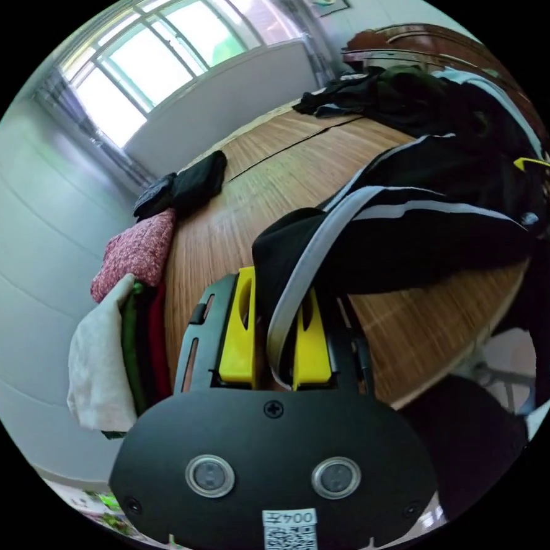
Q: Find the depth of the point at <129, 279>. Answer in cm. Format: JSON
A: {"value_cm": 39.1}
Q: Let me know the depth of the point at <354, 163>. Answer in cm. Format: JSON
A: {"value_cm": 42.8}
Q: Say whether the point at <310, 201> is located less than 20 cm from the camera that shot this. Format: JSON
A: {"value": false}
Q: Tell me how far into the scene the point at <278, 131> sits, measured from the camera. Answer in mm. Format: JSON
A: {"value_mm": 768}
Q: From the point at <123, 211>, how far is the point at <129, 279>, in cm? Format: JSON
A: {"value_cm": 202.3}
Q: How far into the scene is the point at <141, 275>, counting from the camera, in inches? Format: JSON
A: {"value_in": 18.2}
